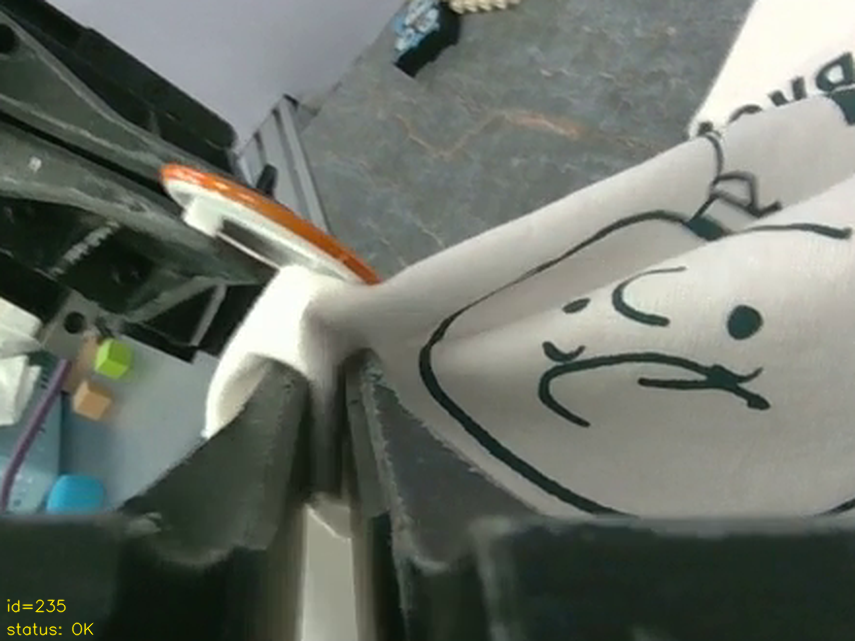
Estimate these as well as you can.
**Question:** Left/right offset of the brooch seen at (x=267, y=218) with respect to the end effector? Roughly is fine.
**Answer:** Left 0.01 metres.

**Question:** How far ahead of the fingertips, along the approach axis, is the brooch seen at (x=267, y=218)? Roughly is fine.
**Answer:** 0.02 metres.

